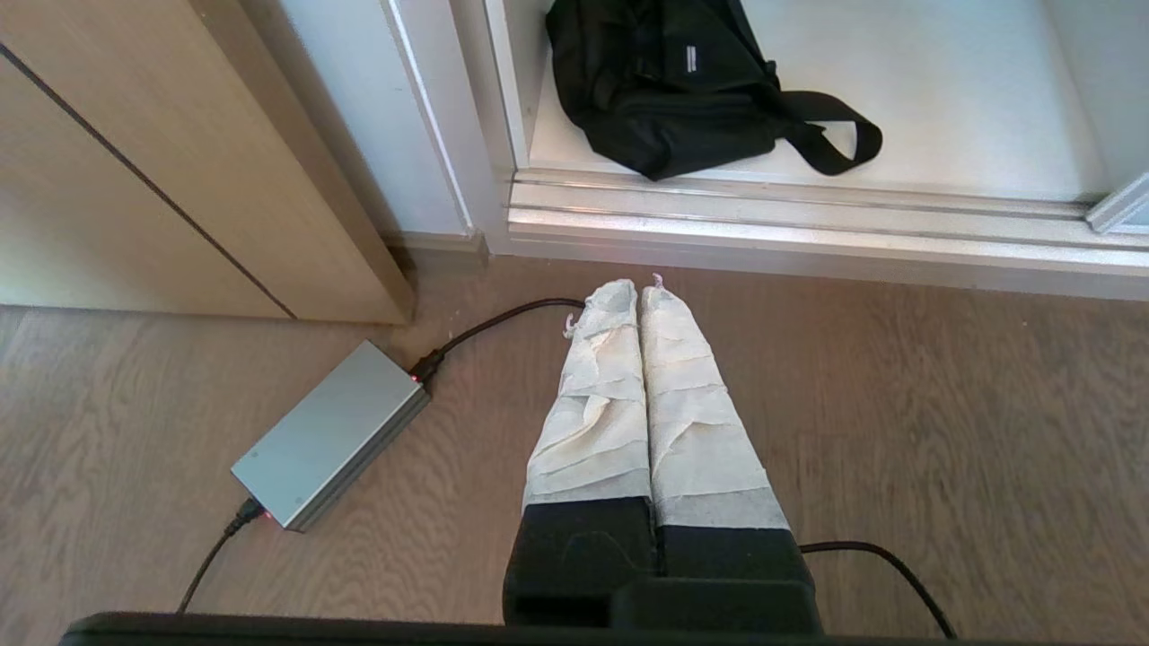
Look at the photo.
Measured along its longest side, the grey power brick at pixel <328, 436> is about 21.9 centimetres.
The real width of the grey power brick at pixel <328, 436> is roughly 11.3 centimetres.
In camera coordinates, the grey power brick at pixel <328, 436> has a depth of 68.5 centimetres.
